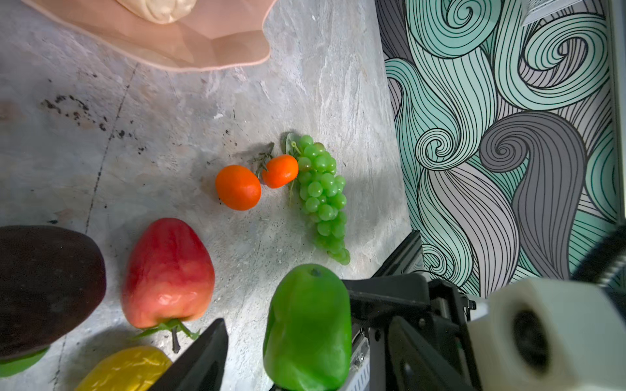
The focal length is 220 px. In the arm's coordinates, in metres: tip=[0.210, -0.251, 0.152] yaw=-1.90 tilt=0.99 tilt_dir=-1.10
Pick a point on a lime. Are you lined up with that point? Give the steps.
Lime: at (308, 325)
Where the gripper would land if lowered straight down: (290, 322)
Offset right in the picture ≈ 0.006 m
Offset up in the picture ≈ -0.001 m
Picture right, in the arm's axes = (cos(yaw), sin(yaw)) = (cos(-1.90), sin(-1.90)) = (-0.323, -0.946)
Picture up, in the arm's axes = (-sin(yaw), cos(yaw)) = (0.946, -0.323)
Move = offset right × picture right + offset up × picture up = 0.006 × (-0.323, -0.946) + (-0.001) × (0.946, -0.323) = (-0.003, -0.005) m
Goal = tip + move = (0.210, -0.251) + (-0.003, -0.005) = (0.207, -0.256) m
Distance to move = √((-0.003)² + (-0.005)²) = 0.006 m
Lined up (within 0.02 m)? 0.006 < 0.02, so yes
